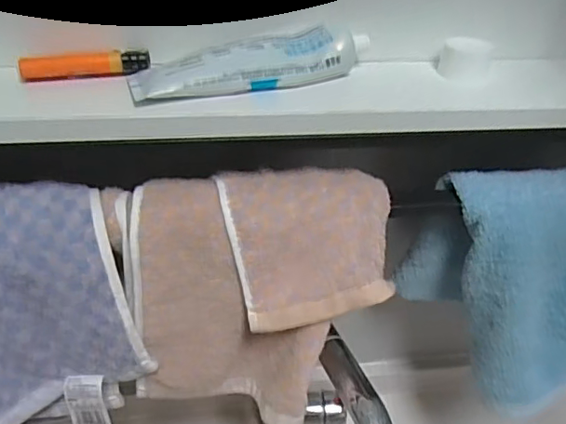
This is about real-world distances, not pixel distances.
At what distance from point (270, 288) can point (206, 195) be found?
0.074m

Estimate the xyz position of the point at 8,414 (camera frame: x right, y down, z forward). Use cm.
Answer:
(-19.1, 14.1, 38.0)

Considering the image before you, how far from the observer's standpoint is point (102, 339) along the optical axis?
1.181 ft

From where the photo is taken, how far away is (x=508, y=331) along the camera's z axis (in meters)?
0.412

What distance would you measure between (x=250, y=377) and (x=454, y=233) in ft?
0.631

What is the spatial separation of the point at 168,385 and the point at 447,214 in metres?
0.244

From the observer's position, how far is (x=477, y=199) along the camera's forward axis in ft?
1.252

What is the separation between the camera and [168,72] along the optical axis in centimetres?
34.0

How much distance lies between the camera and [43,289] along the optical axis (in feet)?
1.128

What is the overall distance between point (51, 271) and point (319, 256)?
6.59 inches

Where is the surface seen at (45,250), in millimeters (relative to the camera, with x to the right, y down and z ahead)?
(-146, 24, 335)

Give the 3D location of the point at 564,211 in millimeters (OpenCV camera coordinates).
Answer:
(196, 0, 388)

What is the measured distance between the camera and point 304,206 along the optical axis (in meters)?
0.354

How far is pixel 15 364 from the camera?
0.376m

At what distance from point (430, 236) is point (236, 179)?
0.168 metres

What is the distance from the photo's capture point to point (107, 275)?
345mm

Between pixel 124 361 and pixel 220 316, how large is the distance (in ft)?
0.232

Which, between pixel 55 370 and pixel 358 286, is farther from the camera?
pixel 55 370

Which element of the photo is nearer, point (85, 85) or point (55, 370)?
point (85, 85)

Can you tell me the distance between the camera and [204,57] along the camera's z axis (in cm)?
34.4
